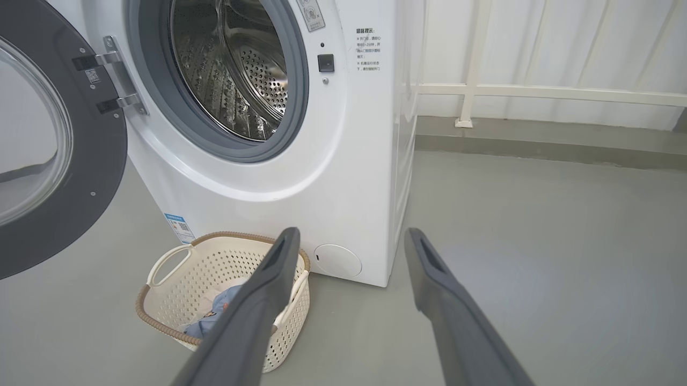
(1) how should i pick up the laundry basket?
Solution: lift it by its handles
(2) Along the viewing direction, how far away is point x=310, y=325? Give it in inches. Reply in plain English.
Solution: Roughly 20.6 in from the viewpoint.
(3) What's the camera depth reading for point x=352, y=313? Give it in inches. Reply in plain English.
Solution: Close to 21.2 in.
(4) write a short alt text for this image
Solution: an open white washer beside a cream laundry basket on a grey floor, with gripper fingers in front.
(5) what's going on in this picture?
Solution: a two-fingered gripper is pointed at a white front-loading washing machine with its door open and a laundry basket on the floor in front of it.
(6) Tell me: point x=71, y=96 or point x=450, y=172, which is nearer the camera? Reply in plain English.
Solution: I'd say point x=71, y=96.
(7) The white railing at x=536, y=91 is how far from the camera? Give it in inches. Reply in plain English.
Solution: Approximately 38.4 in.
